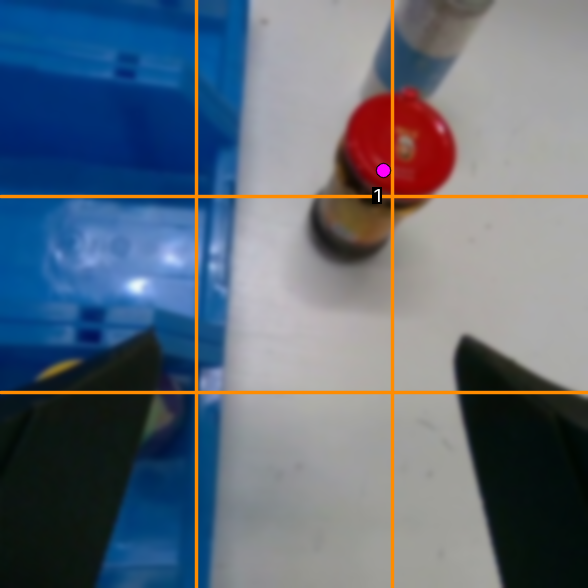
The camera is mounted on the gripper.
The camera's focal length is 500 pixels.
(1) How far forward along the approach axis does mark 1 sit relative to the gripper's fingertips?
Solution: 144 mm
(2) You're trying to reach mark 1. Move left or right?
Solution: right
